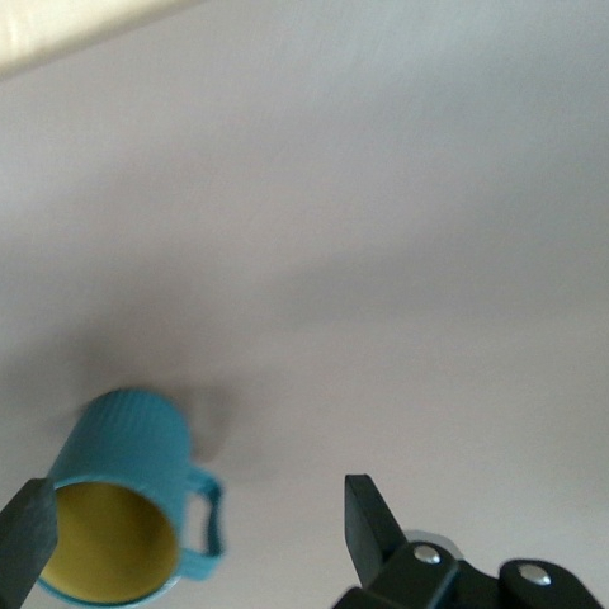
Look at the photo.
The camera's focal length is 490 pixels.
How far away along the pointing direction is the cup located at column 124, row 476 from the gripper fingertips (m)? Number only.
0.051
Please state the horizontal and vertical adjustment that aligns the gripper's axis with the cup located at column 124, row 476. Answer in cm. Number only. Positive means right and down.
[-3.7, 2.2]
